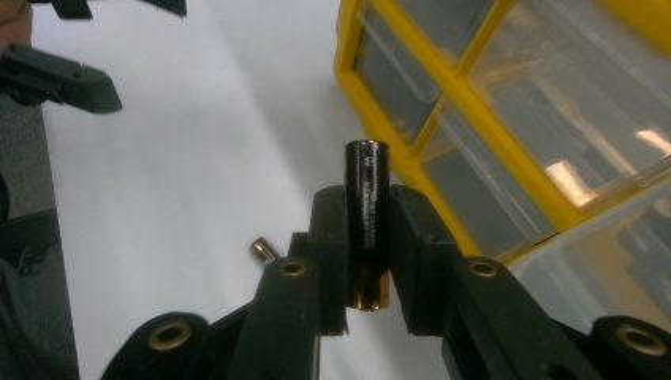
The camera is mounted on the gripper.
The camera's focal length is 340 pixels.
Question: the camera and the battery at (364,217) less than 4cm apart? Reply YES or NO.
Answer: NO

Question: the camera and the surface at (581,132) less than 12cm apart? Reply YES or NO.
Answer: NO

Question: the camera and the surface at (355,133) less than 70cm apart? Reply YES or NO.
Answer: YES

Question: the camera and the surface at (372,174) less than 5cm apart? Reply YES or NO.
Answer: NO

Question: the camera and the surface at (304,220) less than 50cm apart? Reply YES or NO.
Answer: YES

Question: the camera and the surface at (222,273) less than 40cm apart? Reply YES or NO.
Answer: YES

